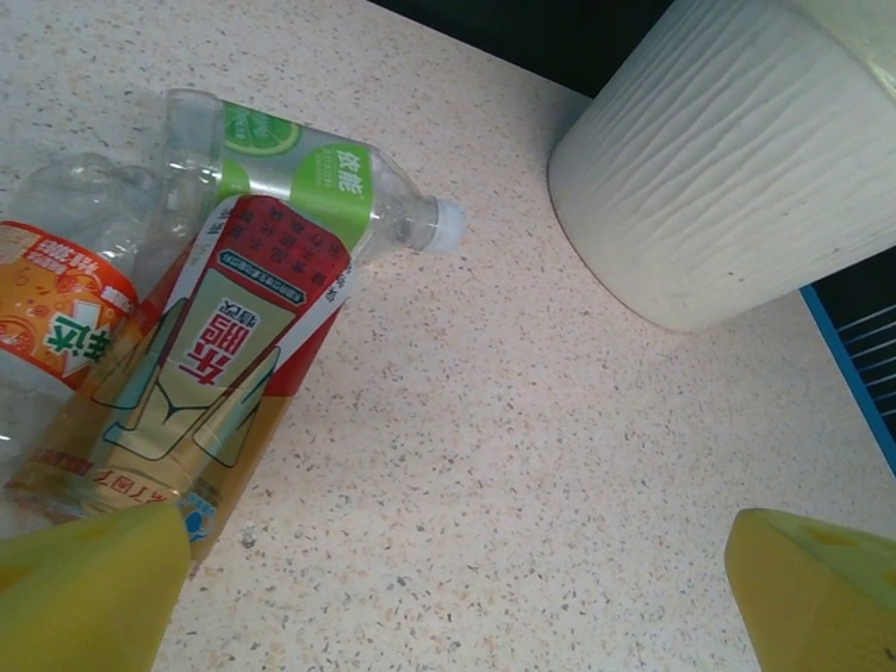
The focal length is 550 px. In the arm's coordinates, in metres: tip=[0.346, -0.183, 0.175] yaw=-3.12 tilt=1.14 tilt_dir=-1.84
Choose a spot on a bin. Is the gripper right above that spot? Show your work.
Bin: pixel (728, 154)
Spot straight below the gripper: (235, 617)
Error right in the image ≈ 0.209 m
Error up in the image ≈ 0.258 m
Image right, in the arm's axes = (cos(yaw), sin(yaw)) = (cos(-3.12), sin(-3.12)) = (-1.000, -0.022)
Image up, in the arm's axes = (-sin(yaw), cos(yaw)) = (0.022, -1.000)
Move = error right · image right + error up · image up = 0.209 · (-1.000, -0.022) + 0.258 · (0.022, -1.000) = (-0.203, -0.263) m
Target = tip + move = (0.346, -0.183) + (-0.203, -0.263) = (0.143, -0.446) m
Distance to move = √((-0.203)² + (-0.263)²) = 0.332 m
Lined up (within 0.02 m)? 0.332 ≥ 0.02, so no
